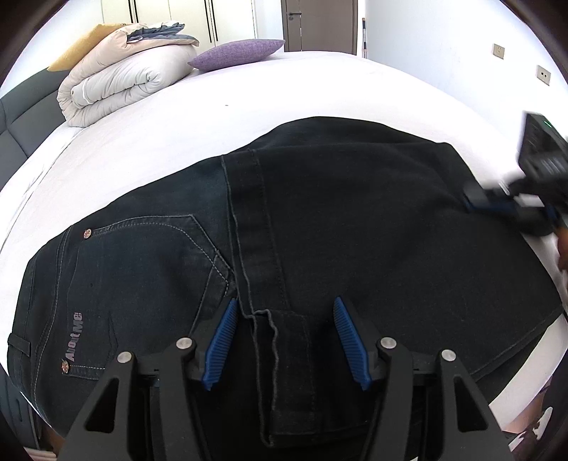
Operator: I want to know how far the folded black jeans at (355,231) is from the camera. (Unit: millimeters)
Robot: 129
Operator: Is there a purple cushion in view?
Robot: Yes, there is.
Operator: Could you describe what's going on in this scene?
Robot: A dark pair of denim trousers lies partly folded on a large white surface that looks like a bed, with gripper fingers with blue tips reaching in from the bottom edge. Another dark gripper is blurred at the right. Bedding and cushions are piled at the far end, with pale cupboards and a door beyond.
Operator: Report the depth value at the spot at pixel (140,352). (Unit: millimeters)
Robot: 97
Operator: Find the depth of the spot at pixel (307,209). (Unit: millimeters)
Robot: 137
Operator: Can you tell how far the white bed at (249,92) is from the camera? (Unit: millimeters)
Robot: 351
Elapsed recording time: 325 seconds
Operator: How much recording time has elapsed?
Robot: The elapsed recording time is 325 seconds.
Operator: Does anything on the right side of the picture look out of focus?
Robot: Yes, the dark gripper there is blurry.
